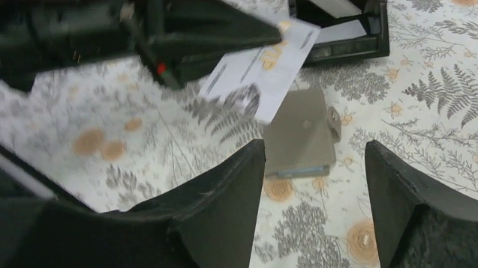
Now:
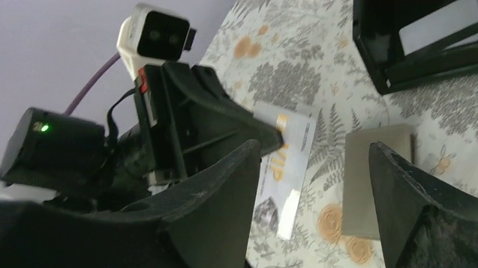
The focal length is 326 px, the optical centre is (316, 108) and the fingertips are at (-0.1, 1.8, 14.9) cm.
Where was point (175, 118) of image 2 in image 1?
out of view
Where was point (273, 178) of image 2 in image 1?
[261, 68]
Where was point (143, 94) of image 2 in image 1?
out of view
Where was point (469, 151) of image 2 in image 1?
[364, 110]
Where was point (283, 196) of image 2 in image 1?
[270, 82]
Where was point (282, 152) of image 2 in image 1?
[278, 47]
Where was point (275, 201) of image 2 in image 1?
[258, 87]
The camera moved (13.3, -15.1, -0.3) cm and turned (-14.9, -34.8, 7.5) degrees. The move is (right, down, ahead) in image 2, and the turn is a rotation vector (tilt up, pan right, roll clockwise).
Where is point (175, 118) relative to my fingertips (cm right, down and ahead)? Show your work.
Same point in image 1: out of view, so can't triangulate
Depth ≈ 24.7 cm
Right of the camera = (x − centre x) × depth / focal length = (175 − 316) × 24.7 / 326 = -10.7 cm
Down from the camera = (y − centre y) × depth / focal length = (118 − 108) × 24.7 / 326 = 0.8 cm
Offset = (right, down, depth) − fingertips = (-10.7, 0.8, 24.7) − (-0.1, 1.8, 14.9) = (-10.6, -1.0, 9.8) cm
Would the fingertips close on that exact spot? no
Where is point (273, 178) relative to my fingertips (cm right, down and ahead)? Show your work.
Same point in image 1: (261, 68)
Lens distortion: small
With the camera's turn undone = (261, 68) rotated by (14.9, 34.8, -7.5) degrees = (461, -39)
Parallax in y = -39 − 178 = -217 px
Pixels from centre = -39 − 108 = -147 px
Depth = (focal length × move down − pixels from centre × move ahead) / parallax = (326 × (-15.1) − (-147) × (-0.3)) / (-217) = (-4922.6 − 44.1) / (-217) = -4966.7 / (-217) = 22.9 cm
Right of the camera = (x − centre x) × depth / focal length = (273 − 316) × 22.9 / 326 = -3.0 cm
Down from the camera = (y − centre y) × depth / focal length = (178 − 108) × 22.9 / 326 = 4.9 cm
Offset = (right, down, depth) − fingertips = (-3.0, 4.9, 22.9) − (-0.1, 1.8, 14.9) = (-2.9, 3.1, 8.0) cm
Would the fingertips close on that exact spot? no
